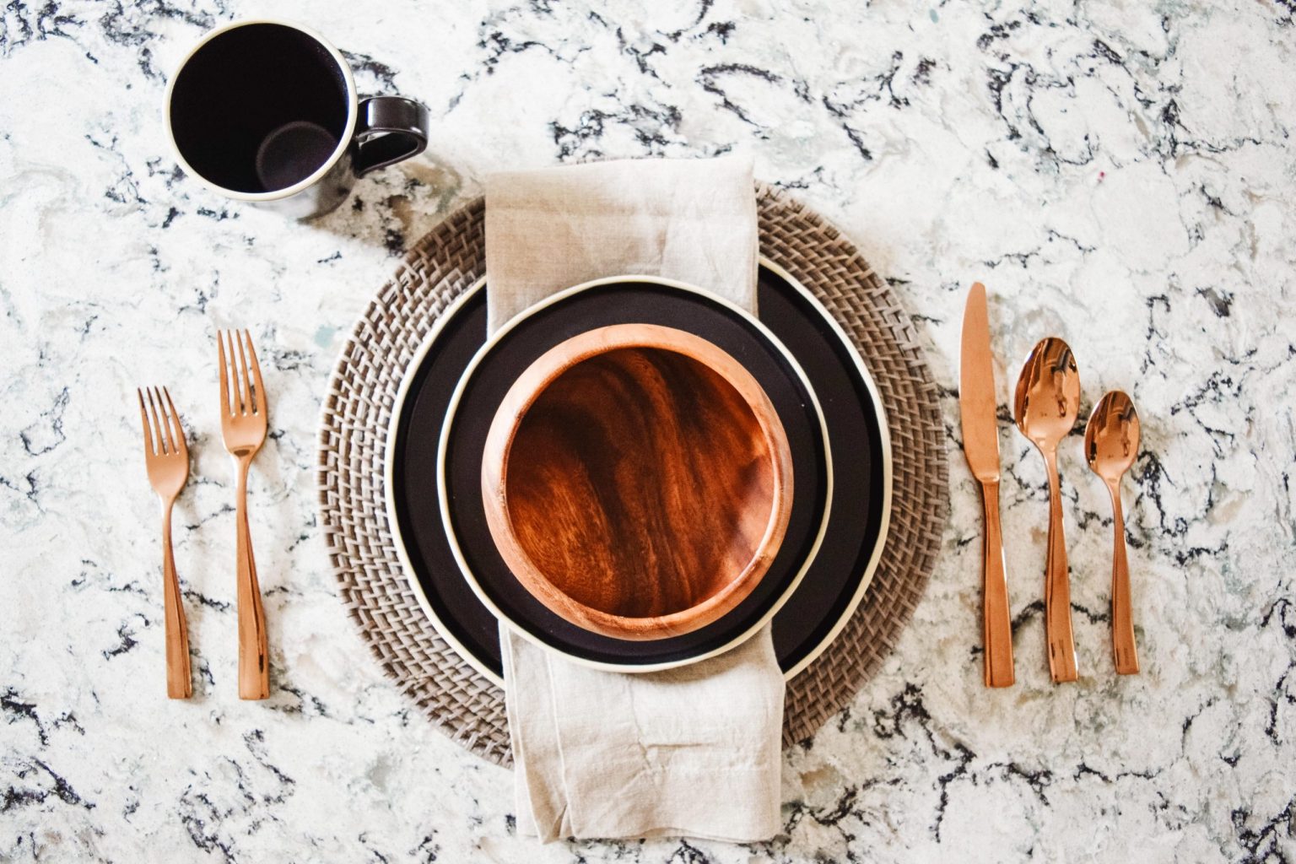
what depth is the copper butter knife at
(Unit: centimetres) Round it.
About 67cm.
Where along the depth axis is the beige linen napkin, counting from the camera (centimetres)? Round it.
About 62cm.
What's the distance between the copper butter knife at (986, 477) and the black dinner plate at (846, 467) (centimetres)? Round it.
About 10cm.
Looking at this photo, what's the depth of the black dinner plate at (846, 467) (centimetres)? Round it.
About 63cm.
